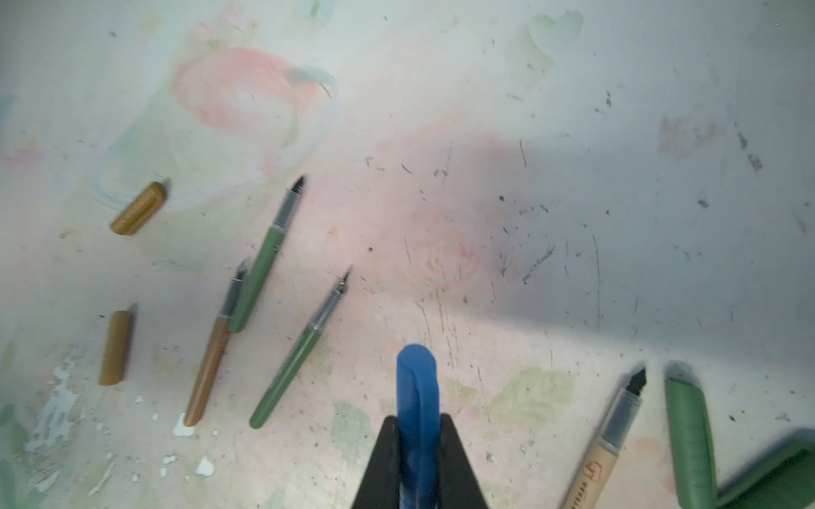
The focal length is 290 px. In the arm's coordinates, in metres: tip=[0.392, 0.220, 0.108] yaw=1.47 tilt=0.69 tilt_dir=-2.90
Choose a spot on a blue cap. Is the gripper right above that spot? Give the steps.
Blue cap: pixel (416, 387)
Going straight down, the gripper lands at: (413, 427)
Gap right in the image ~ 0.005 m
Gap up in the image ~ 0.015 m
Image right, in the arm's axes = (cos(yaw), sin(yaw)) = (cos(1.47), sin(1.47)) = (0.101, 0.995)
Image up, in the arm's axes = (-sin(yaw), cos(yaw)) = (-0.995, 0.101)
Move = gap right * image right + gap up * image up = 0.005 * (0.101, 0.995) + 0.015 * (-0.995, 0.101) = (-0.014, 0.006) m
Target = tip + move = (0.392, 0.220) + (-0.014, 0.006) = (0.378, 0.226) m
Length of the move = sqrt((-0.014)**2 + 0.006**2) = 0.015 m
Lined up (within 0.02 m)? 0.015 < 0.02, so yes
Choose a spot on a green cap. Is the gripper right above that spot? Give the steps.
Green cap: pixel (688, 441)
Going straight down, the gripper lands at: (413, 427)
Gap right in the image ~ 0.118 m
Gap up in the image ~ -0.020 m
Image right, in the arm's axes = (cos(yaw), sin(yaw)) = (cos(1.47), sin(1.47)) = (0.101, 0.995)
Image up, in the arm's axes = (-sin(yaw), cos(yaw)) = (-0.995, 0.101)
Move = gap right * image right + gap up * image up = 0.118 * (0.101, 0.995) + (-0.020) * (-0.995, 0.101) = (0.032, 0.115) m
Target = tip + move = (0.392, 0.220) + (0.032, 0.115) = (0.424, 0.335) m
Length of the move = sqrt(0.032**2 + 0.115**2) = 0.119 m
Lined up (within 0.02 m)? 0.119 >= 0.02, so no
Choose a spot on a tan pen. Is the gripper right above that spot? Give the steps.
Tan pen: pixel (609, 436)
Going straight down, the gripper lands at: (413, 427)
Gap right in the image ~ 0.084 m
Gap up in the image ~ -0.022 m
Image right, in the arm's axes = (cos(yaw), sin(yaw)) = (cos(1.47), sin(1.47)) = (0.101, 0.995)
Image up, in the arm's axes = (-sin(yaw), cos(yaw)) = (-0.995, 0.101)
Move = gap right * image right + gap up * image up = 0.084 * (0.101, 0.995) + (-0.022) * (-0.995, 0.101) = (0.030, 0.081) m
Target = tip + move = (0.392, 0.220) + (0.030, 0.081) = (0.422, 0.301) m
Length of the move = sqrt(0.030**2 + 0.081**2) = 0.086 m
Lined up (within 0.02 m)? 0.086 >= 0.02, so no
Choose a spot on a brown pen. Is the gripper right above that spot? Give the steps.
Brown pen: pixel (212, 365)
Going straight down, the gripper lands at: (413, 427)
Gap right in the image ~ -0.179 m
Gap up in the image ~ 0.000 m
Image right, in the arm's axes = (cos(yaw), sin(yaw)) = (cos(1.47), sin(1.47)) = (0.101, 0.995)
Image up, in the arm's axes = (-sin(yaw), cos(yaw)) = (-0.995, 0.101)
Move = gap right * image right + gap up * image up = -0.179 * (0.101, 0.995) + 0.000 * (-0.995, 0.101) = (-0.018, -0.178) m
Target = tip + move = (0.392, 0.220) + (-0.018, -0.178) = (0.374, 0.042) m
Length of the move = sqrt((-0.018)**2 + (-0.178)**2) = 0.179 m
Lined up (within 0.02 m)? 0.179 >= 0.02, so no
